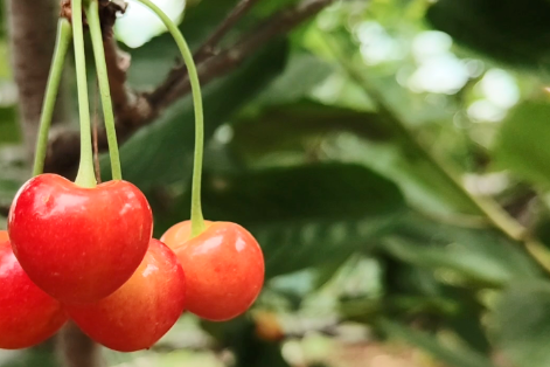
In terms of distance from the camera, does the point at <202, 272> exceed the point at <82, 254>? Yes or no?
yes

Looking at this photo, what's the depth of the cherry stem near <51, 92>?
160 mm

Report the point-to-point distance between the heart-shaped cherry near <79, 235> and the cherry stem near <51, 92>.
30 mm

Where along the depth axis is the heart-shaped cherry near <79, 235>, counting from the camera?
145 mm

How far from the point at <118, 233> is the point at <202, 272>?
32 mm

